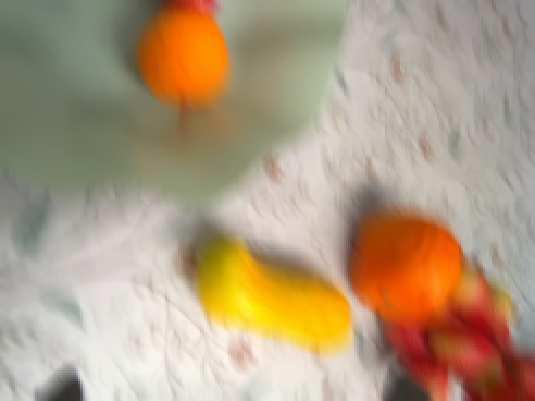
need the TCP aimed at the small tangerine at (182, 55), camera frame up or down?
up
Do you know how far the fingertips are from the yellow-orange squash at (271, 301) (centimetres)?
11.5
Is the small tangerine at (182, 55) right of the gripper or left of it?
left
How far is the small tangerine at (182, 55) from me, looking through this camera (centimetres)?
18.5
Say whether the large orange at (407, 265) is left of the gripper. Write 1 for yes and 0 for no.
0
